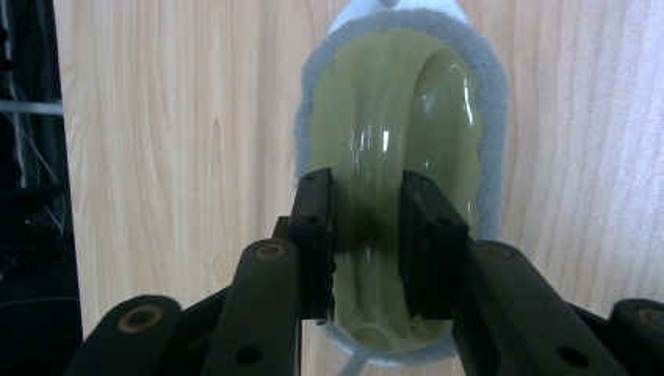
Question: How far apart, point to point, are the spot at pixel (454, 246) and the spot at pixel (279, 168) in cm?
Answer: 14.0 cm

Question: What's the range from the camera to the spot at pixel (454, 246) in cm?
Answer: 7.6 cm

Question: I need to know which of the spot at pixel (575, 61) and the spot at pixel (199, 104) is farther from the camera.
Answer: The spot at pixel (199, 104)

Question: In the actual world, the spot at pixel (567, 289) is how far from the spot at pixel (459, 329) in cm?
Answer: 9.9 cm

Question: Tell me the distance from the viewpoint to the spot at pixel (567, 289). Answer in cm.
Answer: 14.3 cm

Question: Depth of the spot at pixel (459, 329) from the viewer in cm?
Answer: 7.6 cm

